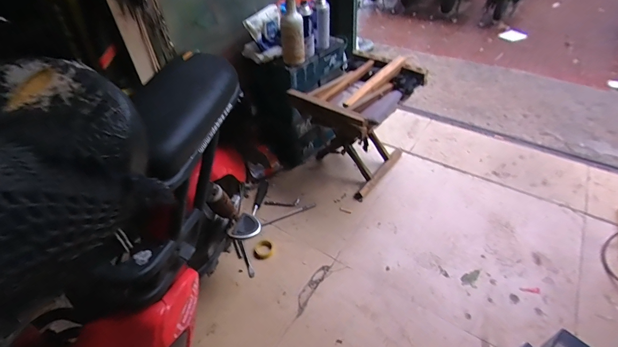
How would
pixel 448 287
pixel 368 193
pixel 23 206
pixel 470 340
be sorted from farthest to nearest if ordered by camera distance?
pixel 368 193 > pixel 448 287 > pixel 470 340 > pixel 23 206

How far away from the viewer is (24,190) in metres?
0.264

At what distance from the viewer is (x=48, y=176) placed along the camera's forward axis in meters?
0.275

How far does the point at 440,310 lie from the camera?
85.6cm

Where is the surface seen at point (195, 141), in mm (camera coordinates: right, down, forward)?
(-191, -55, 548)

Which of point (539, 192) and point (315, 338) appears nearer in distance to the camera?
point (315, 338)

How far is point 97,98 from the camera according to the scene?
1.061ft

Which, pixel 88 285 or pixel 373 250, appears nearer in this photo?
pixel 88 285

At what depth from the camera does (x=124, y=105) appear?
33.2 cm

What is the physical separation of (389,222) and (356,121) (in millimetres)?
365

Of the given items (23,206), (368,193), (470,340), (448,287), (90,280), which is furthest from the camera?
(368,193)

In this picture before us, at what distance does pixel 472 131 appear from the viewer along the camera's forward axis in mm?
1446

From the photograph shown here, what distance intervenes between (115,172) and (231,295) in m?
0.677

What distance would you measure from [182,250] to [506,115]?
1709 millimetres

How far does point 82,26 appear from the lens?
0.772 m

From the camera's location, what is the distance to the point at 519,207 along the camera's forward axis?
44.25 inches

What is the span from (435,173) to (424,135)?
0.239 metres

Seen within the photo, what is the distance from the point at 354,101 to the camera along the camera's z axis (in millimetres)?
1064

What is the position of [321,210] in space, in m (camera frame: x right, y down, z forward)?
(0.041, 0.125, 1.106)

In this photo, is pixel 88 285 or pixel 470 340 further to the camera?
pixel 470 340

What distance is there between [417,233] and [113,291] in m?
0.836

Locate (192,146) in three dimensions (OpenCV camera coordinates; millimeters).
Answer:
(-195, -45, 543)

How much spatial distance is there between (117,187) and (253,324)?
0.644 m
